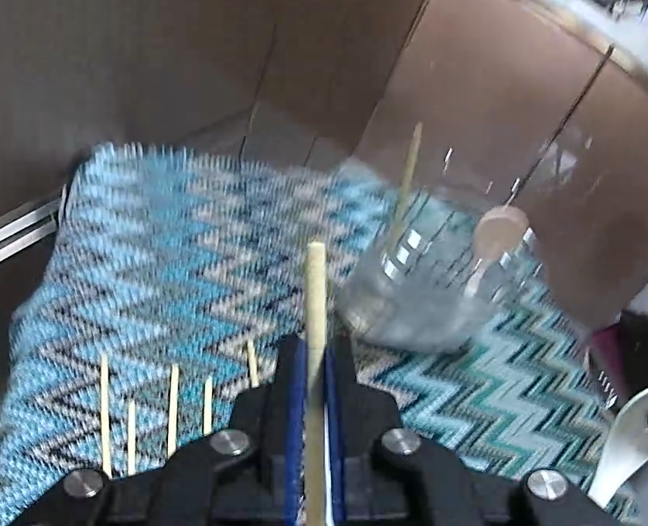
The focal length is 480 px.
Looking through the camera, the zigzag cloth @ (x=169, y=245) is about 43.4 centimetres away.
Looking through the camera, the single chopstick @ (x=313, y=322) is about 12.7 centimetres away.
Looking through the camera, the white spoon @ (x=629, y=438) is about 19.8 centimetres away.
